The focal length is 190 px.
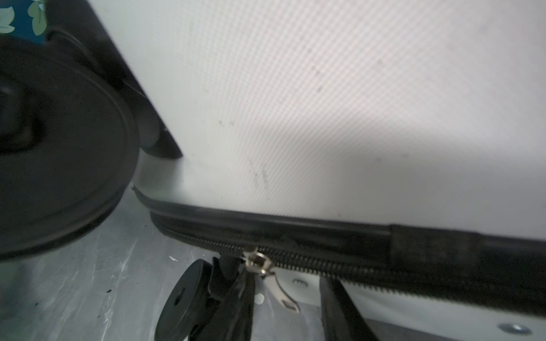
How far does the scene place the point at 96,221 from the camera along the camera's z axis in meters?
0.064

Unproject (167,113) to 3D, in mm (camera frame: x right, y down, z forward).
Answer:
(-41, -17, 66)

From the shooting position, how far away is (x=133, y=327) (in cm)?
19.5

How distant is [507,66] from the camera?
35mm

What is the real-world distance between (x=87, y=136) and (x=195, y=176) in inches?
1.39

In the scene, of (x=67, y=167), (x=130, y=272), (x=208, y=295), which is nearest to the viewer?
(x=67, y=167)

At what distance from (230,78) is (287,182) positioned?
0.111ft

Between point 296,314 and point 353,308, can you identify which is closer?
point 353,308

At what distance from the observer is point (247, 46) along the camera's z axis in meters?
0.044

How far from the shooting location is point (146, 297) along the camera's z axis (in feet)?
0.696

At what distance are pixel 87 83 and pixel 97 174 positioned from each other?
0.031 m

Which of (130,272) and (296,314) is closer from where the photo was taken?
(296,314)

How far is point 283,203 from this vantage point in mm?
71

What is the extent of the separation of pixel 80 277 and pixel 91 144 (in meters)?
0.322

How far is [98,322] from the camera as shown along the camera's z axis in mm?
208

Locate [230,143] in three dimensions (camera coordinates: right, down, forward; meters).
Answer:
(-0.018, -0.007, 0.062)

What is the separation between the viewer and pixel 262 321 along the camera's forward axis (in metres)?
0.170

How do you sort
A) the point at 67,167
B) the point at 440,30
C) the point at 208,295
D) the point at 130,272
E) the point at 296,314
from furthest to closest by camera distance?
the point at 130,272, the point at 296,314, the point at 208,295, the point at 67,167, the point at 440,30

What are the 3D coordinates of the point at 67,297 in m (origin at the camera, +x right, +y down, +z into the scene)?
(-0.274, 0.155, 0.239)

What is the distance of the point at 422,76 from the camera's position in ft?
0.126

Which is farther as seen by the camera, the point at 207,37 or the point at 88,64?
the point at 88,64

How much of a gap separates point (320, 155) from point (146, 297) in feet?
0.886

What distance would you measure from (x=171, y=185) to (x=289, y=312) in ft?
0.489
